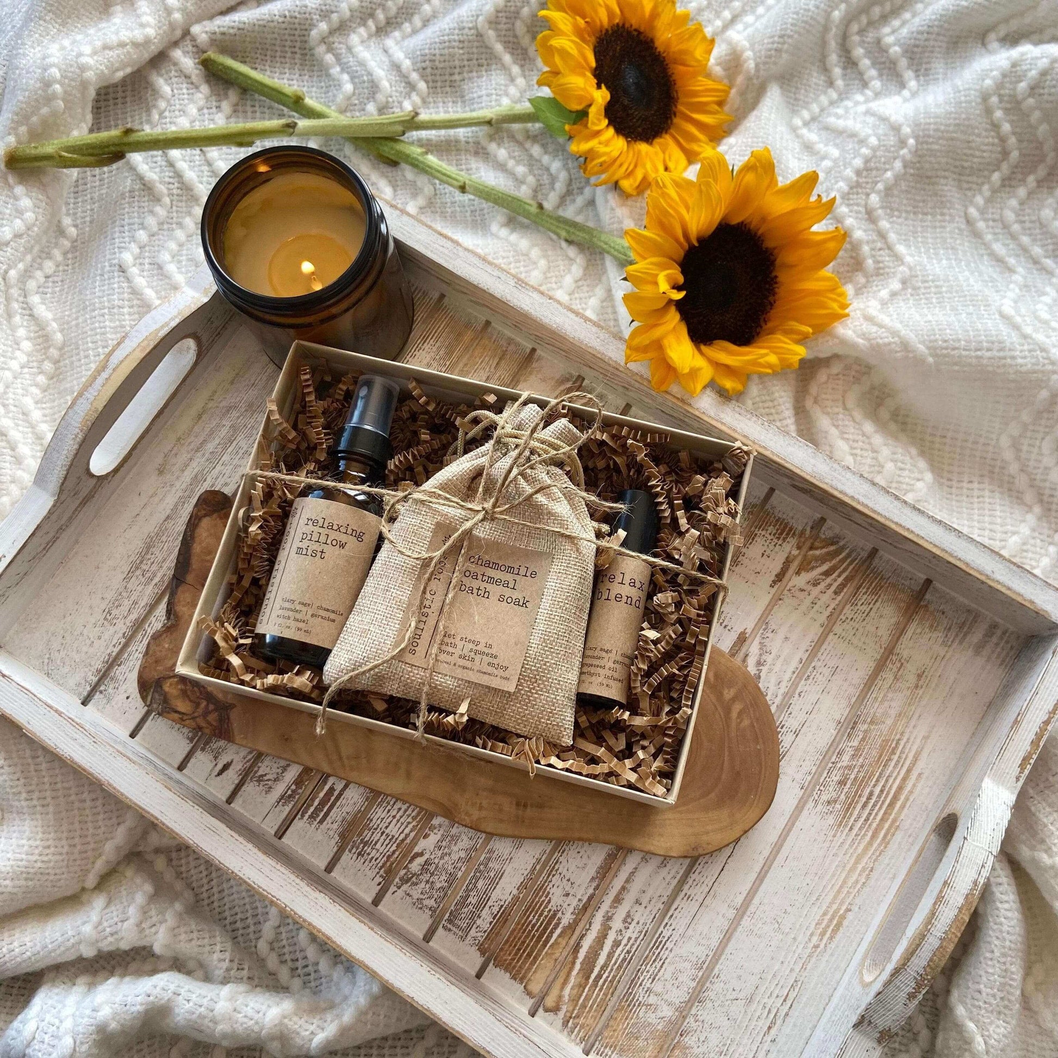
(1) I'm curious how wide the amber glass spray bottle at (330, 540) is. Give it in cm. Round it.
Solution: 4 centimeters
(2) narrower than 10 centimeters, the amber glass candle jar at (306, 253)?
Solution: yes
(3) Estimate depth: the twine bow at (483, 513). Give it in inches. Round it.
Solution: 18 inches
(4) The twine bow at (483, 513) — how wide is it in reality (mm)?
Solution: 119 millimeters
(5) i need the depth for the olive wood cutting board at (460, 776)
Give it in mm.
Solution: 509 millimeters
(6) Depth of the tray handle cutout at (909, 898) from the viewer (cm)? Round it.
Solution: 51 centimeters
